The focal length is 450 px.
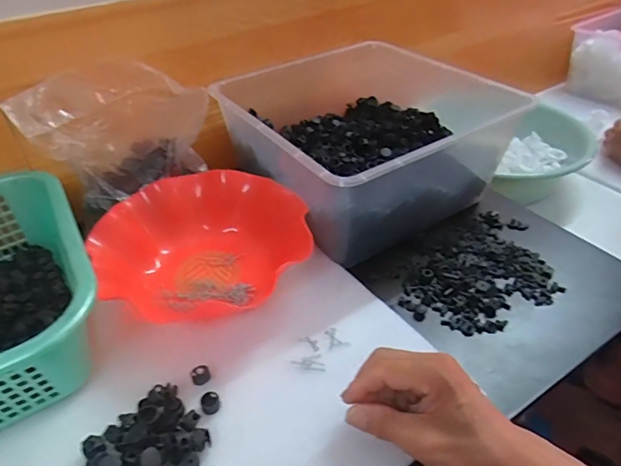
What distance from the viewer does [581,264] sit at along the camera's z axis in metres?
0.530

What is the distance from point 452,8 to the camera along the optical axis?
1.199 meters

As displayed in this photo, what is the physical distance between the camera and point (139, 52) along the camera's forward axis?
1.727 ft

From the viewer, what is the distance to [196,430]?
0.354 metres

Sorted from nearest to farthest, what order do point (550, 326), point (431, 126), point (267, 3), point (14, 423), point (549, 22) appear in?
point (14, 423) < point (550, 326) < point (267, 3) < point (431, 126) < point (549, 22)

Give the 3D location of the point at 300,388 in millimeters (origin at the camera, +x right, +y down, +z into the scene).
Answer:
(-9, 138, 398)

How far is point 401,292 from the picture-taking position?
0.499 m

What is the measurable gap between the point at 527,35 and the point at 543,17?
122mm

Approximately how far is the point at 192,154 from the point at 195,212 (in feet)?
0.233

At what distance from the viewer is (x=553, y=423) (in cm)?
130.1

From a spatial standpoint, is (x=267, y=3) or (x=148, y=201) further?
(x=267, y=3)

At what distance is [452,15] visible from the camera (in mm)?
1228

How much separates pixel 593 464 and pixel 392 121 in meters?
0.484

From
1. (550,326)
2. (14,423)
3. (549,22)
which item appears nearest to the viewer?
(14,423)

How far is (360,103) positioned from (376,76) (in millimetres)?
49

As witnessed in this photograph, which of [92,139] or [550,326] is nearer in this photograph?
[550,326]

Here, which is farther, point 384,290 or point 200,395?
point 384,290

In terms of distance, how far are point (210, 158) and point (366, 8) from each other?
102.0 cm

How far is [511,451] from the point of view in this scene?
1.033 ft

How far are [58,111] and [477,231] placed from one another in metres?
0.519

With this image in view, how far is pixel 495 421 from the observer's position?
326mm

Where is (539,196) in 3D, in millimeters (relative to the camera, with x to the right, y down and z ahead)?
(451, -72, 913)

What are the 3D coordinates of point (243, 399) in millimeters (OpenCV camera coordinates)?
(-58, 144, 389)
